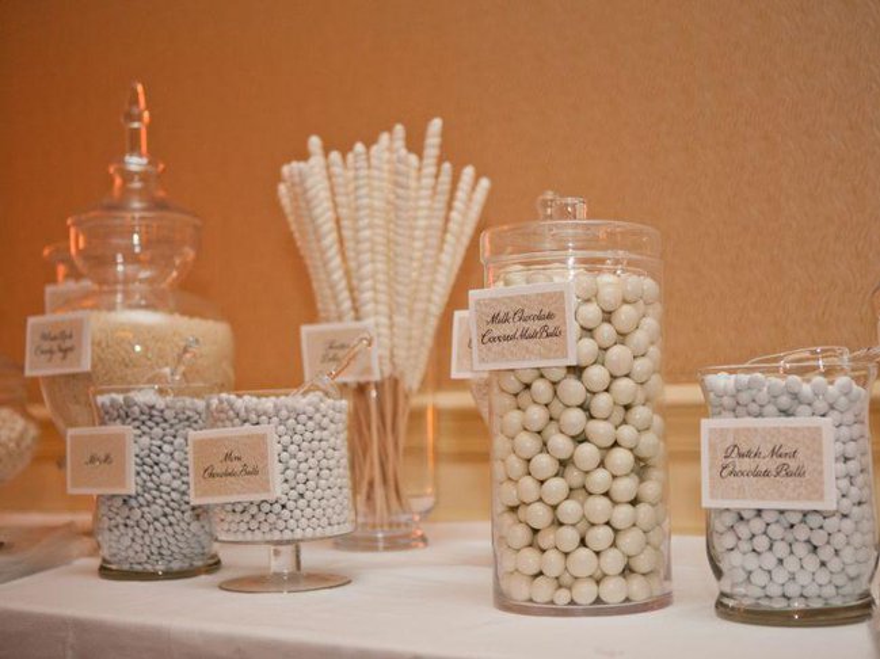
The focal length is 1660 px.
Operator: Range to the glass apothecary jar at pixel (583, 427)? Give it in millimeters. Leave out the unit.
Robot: 1109
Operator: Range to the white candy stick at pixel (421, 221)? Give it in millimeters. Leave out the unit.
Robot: 1445
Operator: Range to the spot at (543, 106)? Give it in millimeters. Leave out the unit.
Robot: 1504
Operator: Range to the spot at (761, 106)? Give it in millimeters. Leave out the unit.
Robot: 1402
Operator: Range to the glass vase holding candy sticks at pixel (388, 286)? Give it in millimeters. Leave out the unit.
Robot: 1441
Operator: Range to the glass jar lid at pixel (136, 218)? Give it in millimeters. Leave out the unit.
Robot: 1483
